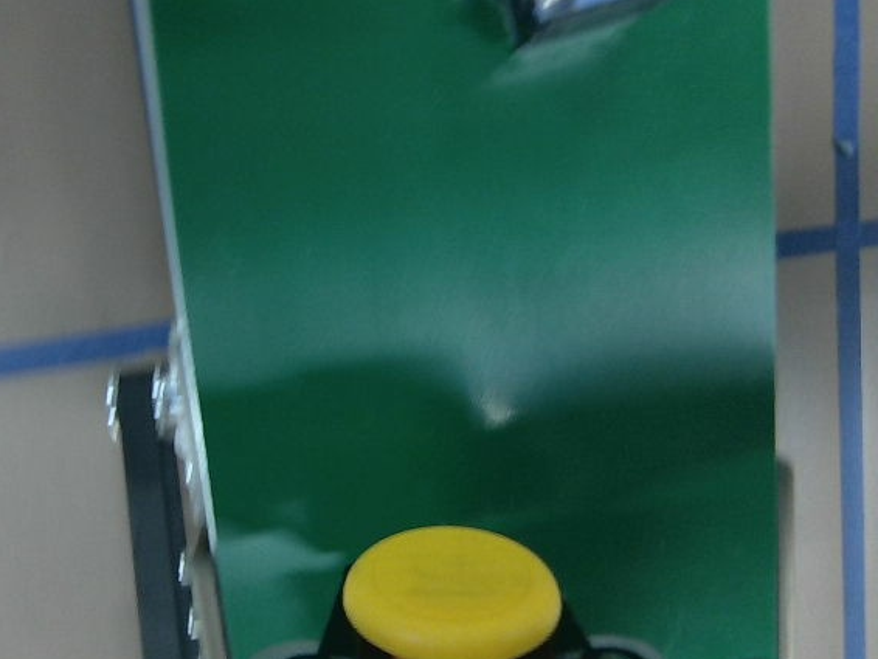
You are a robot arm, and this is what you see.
(1) I need the offset from my fingertips to the yellow-capped button at x=452, y=596 along my own left/right, up/down and forward/back axes. (Unit: cm) Roughly is fine. Reply in plain English.
Solution: Should be 0 cm to the right, 1 cm up and 2 cm back.
